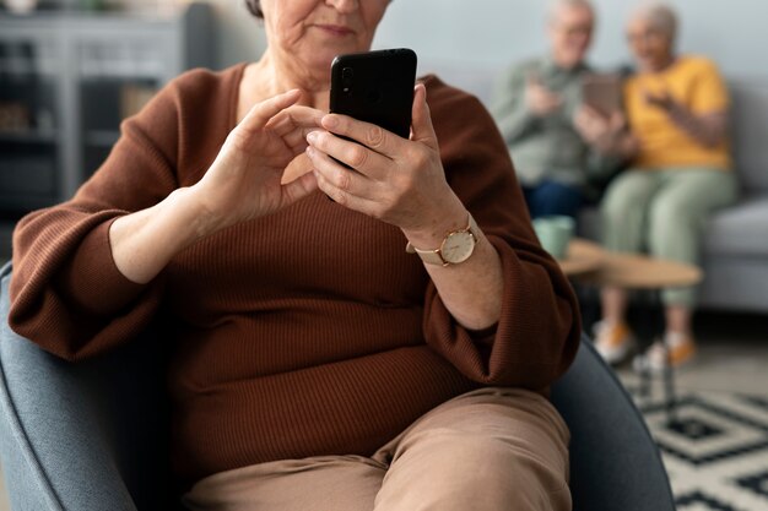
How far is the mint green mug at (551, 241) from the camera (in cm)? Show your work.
Endpoints: (556, 215), (556, 261)
Physical size ≈ 11.4 cm
Apparent size = 261 - 215 = 46 px
Focal length ≈ 1080 px
Depth = focal length · physical size / apparent size = 1080 · 11.4 / 46 = 267.7 cm
